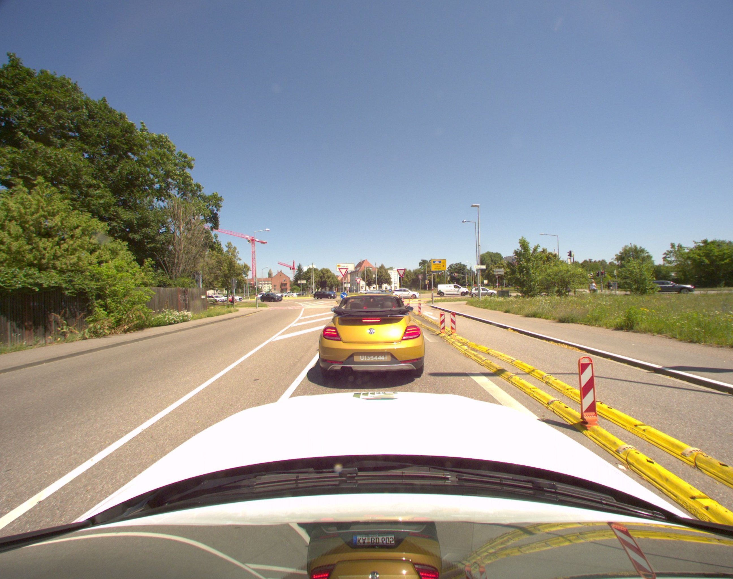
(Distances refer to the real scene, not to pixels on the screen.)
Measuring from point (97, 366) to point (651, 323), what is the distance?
14.6 m

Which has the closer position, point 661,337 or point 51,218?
point 661,337

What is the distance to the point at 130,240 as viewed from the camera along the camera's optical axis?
17.4 meters

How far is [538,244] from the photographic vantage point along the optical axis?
24.3m

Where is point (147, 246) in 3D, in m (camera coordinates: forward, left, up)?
(20.63, 16.87, 3.05)

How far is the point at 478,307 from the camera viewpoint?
18952 mm

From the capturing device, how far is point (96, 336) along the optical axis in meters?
10.7

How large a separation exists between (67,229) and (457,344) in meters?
17.8

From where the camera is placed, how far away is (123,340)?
9736 millimetres

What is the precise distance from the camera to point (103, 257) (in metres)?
13.4

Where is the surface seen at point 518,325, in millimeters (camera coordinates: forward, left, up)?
(10083, -5405, -1380)

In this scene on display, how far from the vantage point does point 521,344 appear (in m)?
7.28

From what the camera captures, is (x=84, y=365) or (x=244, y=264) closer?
(x=84, y=365)

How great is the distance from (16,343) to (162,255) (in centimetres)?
1136

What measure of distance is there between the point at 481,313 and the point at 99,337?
1706 centimetres

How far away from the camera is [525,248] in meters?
24.8

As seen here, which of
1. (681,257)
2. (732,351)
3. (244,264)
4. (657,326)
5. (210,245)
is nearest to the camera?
(732,351)

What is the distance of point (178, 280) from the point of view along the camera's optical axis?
18710 millimetres

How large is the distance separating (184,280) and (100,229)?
4737 millimetres

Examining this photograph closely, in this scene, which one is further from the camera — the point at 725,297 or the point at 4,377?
the point at 725,297

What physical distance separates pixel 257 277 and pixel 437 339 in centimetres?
2626

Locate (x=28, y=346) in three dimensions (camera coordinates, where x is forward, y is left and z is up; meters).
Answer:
(8.54, 10.68, -1.81)

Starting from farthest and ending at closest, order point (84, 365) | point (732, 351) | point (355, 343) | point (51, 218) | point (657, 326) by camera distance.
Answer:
point (51, 218)
point (657, 326)
point (84, 365)
point (732, 351)
point (355, 343)
